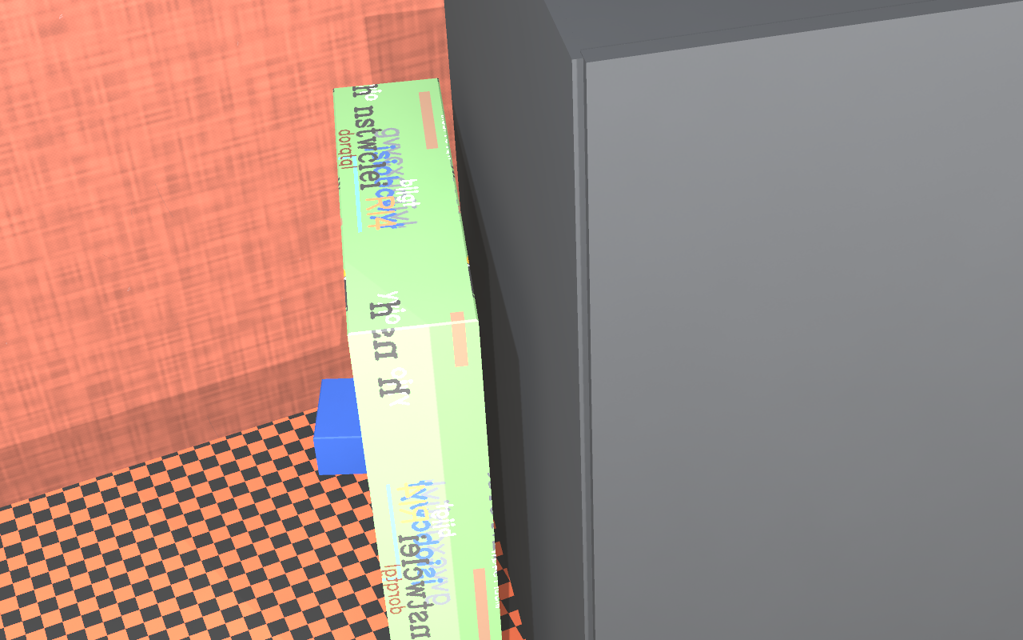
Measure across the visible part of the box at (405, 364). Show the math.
True size: about 5.2 cm
Endpoints: (353, 369), (480, 357)
Size in the image = sqrt((480 - 353)^2 + (369 - 357)^2) = 128 px
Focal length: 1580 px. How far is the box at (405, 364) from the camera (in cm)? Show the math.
Distance from the camera = focal length * true size / size in the image = 1580 * 5.2 / 128 = 64.2 cm
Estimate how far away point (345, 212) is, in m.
0.70
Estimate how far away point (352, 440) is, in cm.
96.4
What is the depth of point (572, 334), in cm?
55.7
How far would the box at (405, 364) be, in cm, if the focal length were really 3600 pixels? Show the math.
Distance from the camera = focal length * true size / size in the image = 3600 * 5.2 / 128 = 146.2 cm
